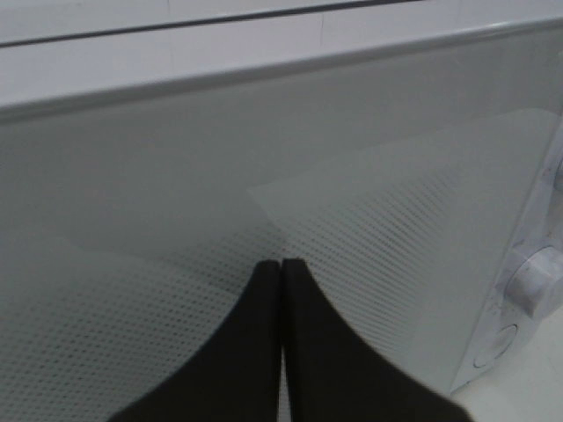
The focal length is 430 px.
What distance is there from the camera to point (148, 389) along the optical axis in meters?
0.130

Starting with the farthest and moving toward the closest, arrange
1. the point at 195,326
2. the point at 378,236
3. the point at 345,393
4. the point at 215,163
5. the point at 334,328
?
the point at 378,236 > the point at 195,326 > the point at 215,163 > the point at 334,328 > the point at 345,393

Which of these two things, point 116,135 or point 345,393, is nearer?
point 345,393

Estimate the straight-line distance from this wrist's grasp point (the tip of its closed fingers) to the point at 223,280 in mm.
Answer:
18

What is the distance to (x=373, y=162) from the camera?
0.435 feet

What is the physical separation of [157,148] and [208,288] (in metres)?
0.046

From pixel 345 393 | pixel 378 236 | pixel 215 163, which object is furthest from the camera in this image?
pixel 378 236

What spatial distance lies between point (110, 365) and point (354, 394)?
83mm

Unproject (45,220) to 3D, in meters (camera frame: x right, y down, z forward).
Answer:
(-0.049, 0.006, 0.092)

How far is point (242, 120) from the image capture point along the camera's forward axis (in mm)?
104

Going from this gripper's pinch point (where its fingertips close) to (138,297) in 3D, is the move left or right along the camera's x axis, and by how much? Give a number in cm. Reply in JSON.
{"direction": "left", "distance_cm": 3.7}

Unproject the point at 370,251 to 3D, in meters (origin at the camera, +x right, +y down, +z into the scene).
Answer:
(0.032, 0.021, 0.154)

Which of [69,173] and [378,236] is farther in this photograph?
[378,236]

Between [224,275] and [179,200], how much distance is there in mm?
30

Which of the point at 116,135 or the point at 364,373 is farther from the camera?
the point at 116,135

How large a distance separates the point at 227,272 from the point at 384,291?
0.244ft

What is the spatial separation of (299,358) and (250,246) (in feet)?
0.172

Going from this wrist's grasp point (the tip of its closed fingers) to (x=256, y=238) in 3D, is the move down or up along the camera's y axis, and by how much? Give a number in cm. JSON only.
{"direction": "up", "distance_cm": 1.8}

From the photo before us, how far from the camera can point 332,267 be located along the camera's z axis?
14.7 centimetres

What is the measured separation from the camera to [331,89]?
113mm

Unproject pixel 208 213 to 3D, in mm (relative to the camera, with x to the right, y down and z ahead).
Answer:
(-18, 6, 111)

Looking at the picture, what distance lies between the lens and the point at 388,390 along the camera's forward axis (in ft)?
0.205

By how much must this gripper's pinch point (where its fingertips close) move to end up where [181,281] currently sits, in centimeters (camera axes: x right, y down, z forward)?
(-2.6, -0.7, -0.3)

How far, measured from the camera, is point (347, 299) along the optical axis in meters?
0.160

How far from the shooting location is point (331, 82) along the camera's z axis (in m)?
0.112

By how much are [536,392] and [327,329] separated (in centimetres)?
27.4

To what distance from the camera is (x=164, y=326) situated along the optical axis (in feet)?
0.400
